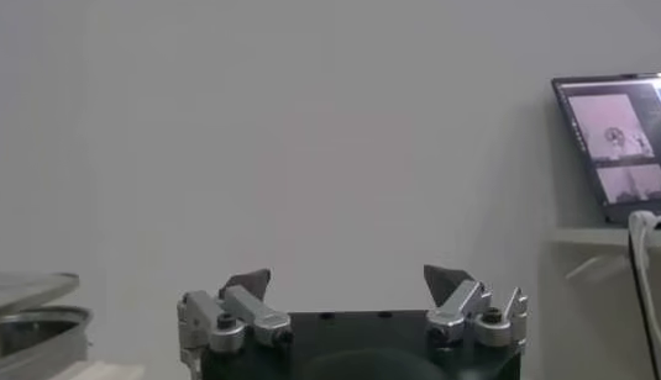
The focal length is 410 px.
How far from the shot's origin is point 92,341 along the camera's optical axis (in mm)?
565

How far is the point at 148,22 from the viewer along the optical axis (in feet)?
1.907

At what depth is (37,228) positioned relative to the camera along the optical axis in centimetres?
55.6

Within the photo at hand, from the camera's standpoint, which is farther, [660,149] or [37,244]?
[660,149]

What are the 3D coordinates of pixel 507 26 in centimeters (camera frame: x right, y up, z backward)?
(28.8, 26.7, -65.3)

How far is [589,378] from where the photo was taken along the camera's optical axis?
63.7 centimetres

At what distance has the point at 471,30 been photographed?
2.115 feet

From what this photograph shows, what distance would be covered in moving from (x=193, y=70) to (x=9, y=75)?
0.243 m

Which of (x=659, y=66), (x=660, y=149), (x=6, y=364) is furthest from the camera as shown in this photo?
(x=659, y=66)

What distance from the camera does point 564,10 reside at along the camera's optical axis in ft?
2.194

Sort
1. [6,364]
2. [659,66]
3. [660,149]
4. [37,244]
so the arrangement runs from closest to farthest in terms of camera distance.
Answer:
1. [6,364]
2. [37,244]
3. [660,149]
4. [659,66]

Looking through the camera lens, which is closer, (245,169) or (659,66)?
(245,169)

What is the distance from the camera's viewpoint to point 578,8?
673mm

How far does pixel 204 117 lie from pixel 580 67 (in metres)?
0.614

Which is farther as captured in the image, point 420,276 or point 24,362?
point 420,276

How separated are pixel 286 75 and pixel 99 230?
34.1 centimetres

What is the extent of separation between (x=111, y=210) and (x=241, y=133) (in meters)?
0.208

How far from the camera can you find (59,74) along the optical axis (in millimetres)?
564

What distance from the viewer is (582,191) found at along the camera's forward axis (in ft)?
2.143

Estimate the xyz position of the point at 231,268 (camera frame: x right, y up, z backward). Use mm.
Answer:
(-141, -112, -585)

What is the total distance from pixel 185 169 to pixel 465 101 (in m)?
0.436

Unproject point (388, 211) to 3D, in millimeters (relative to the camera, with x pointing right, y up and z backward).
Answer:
(88, -33, -615)

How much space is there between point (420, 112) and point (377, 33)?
0.139m
